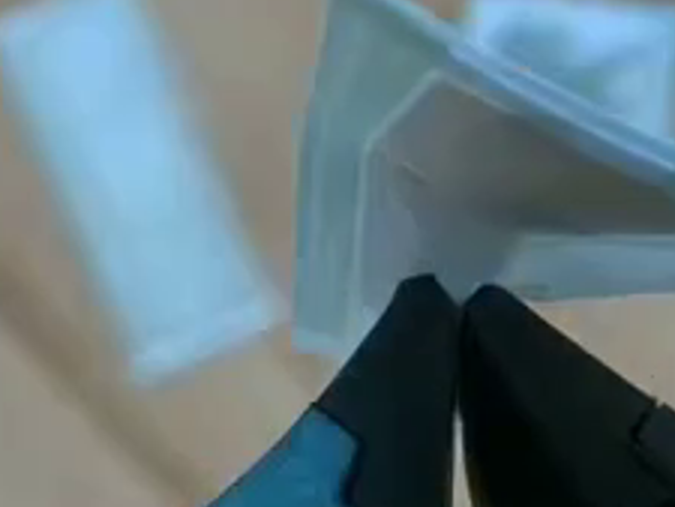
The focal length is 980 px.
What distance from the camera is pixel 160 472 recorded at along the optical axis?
0.235m

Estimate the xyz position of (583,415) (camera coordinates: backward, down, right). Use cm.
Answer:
(-7.5, 1.2, 1.9)

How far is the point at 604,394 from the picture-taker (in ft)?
0.256

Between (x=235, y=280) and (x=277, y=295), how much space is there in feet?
0.034

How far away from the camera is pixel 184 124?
22.6cm

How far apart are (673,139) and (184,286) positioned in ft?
0.391

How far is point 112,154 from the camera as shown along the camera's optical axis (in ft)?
0.744

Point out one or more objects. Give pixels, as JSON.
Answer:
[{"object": "folded greenish-white packet", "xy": [538, 190]}]

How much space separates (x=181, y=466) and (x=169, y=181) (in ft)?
0.219

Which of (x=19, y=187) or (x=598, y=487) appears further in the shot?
(x=19, y=187)

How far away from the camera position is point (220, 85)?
0.737ft

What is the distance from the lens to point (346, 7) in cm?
22.1

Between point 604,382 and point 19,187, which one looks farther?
point 19,187

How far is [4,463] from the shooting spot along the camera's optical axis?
0.236m

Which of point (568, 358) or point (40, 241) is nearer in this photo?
point (568, 358)

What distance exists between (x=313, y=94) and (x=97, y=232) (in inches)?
2.34

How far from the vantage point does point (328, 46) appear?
223 mm

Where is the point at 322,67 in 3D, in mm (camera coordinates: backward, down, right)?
(-224, -43, -3)
